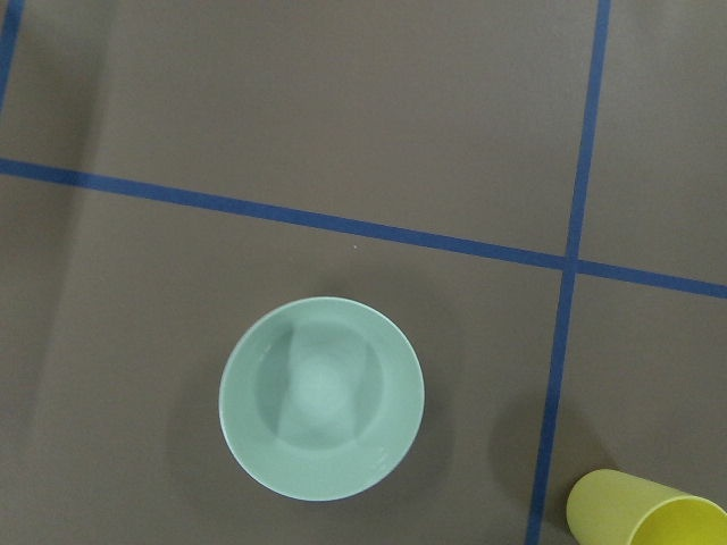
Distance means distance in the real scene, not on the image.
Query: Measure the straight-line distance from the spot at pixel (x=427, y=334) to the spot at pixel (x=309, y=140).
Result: Roughly 15.5 cm
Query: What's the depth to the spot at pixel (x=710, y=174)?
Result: Roughly 40.0 cm
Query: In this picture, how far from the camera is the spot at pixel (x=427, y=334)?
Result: Roughly 36.3 cm
